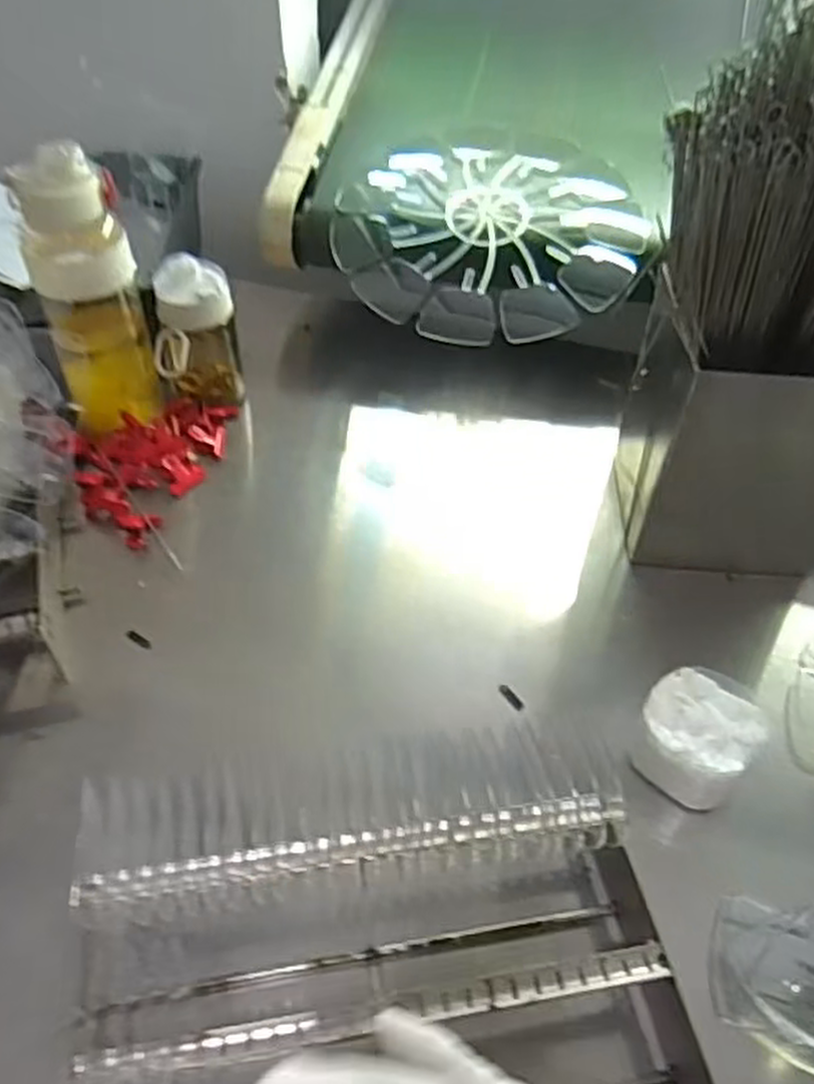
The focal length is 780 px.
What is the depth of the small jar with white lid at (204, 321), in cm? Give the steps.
Edges: (185, 253), (204, 403)
Actual size: about 15.0 cm
Size in pixels = sqrt((204 - 185)^2 + (403 - 253)^2) = 151 px
Depth = focal length * actual size / size in pixels = 780 * 15.0 / 151 = 77.5 cm
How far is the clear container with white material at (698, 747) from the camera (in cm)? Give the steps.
Edges: (732, 680), (658, 790)
Actual size: about 9.2 cm
Size in pixels = sqrt((732 - 658)^2 + (790 - 680)^2) = 133 px
Depth = focal length * actual size / size in pixels = 780 * 9.2 / 133 = 54.0 cm
